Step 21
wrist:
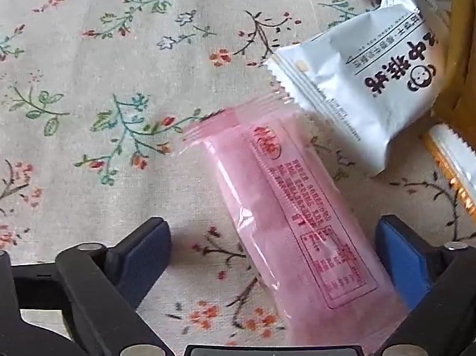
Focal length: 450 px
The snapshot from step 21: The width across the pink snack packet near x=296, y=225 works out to 0.03m.
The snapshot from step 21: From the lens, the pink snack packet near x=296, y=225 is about 0.14m away.
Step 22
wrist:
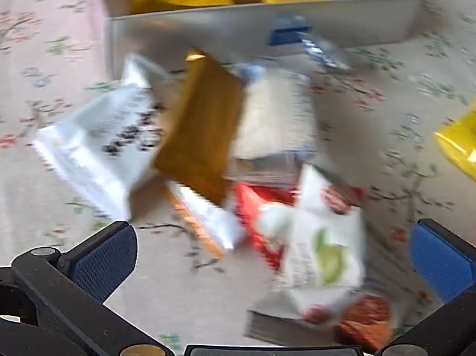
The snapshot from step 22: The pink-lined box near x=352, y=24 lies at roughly 0.33m from the camera.
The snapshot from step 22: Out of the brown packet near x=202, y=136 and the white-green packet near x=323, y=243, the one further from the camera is the brown packet.
